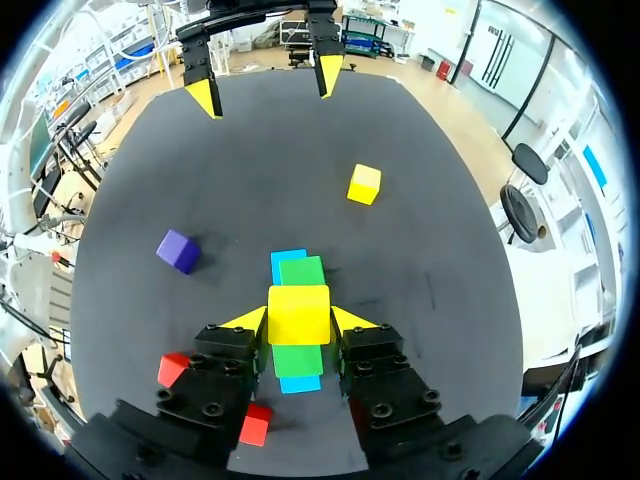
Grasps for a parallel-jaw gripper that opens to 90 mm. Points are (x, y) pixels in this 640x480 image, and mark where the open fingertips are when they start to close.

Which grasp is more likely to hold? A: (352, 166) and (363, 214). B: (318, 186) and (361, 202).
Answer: A

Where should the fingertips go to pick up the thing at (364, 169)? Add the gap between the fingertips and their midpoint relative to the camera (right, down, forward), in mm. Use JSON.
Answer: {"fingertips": [[340, 182], [382, 195]], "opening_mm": 52, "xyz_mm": [64, -52, 238]}

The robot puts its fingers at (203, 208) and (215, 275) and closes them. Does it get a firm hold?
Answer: No

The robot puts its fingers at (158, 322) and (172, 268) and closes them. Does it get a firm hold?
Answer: No

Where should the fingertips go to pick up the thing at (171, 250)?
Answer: [[182, 222], [189, 292]]

